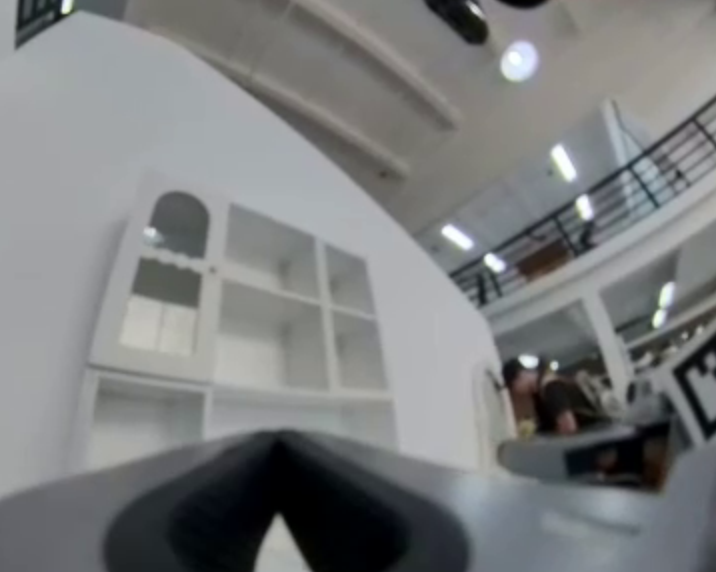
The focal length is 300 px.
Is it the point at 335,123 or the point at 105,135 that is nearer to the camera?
the point at 105,135

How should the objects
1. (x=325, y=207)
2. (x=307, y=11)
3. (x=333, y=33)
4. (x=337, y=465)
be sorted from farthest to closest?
(x=333, y=33) → (x=307, y=11) → (x=325, y=207) → (x=337, y=465)

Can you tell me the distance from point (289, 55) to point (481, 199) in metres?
4.864

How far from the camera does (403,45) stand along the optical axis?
14.610 feet

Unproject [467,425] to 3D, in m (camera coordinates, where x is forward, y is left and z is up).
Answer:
(1.896, -0.732, -0.882)

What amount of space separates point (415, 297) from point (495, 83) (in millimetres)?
5549

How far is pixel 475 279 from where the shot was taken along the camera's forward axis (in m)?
5.931

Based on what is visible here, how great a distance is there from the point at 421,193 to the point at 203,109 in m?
5.963

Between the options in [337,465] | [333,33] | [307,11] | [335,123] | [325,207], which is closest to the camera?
[337,465]

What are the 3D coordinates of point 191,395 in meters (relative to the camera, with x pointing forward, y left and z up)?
(0.651, 0.407, -0.283)

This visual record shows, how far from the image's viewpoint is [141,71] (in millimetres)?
1237

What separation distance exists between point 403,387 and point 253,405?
0.854 m

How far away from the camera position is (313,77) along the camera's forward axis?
14.827ft

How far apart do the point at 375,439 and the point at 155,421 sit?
78.6 cm

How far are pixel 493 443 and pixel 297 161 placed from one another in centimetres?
234.8

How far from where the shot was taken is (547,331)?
16.761ft

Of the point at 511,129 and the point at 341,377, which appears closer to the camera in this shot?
the point at 341,377

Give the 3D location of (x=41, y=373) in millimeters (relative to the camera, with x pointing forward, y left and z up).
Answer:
(498, 818, -247)

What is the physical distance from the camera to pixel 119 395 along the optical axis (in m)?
0.643

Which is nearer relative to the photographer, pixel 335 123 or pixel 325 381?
pixel 325 381

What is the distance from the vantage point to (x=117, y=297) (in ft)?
1.798

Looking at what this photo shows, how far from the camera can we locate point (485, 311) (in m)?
4.879

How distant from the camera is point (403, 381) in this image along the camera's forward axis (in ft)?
5.194
